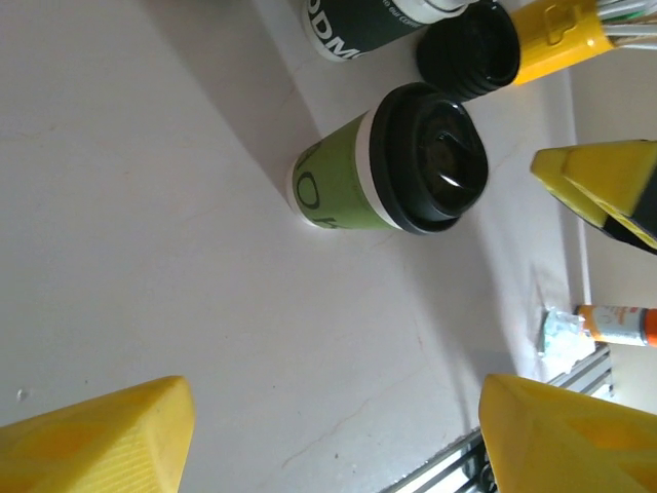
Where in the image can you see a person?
Not visible.

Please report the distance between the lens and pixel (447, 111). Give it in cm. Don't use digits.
Twenty-three centimetres.

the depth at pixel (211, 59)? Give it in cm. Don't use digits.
Twenty-eight centimetres.

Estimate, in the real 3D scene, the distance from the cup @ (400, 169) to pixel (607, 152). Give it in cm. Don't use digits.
Ten centimetres.

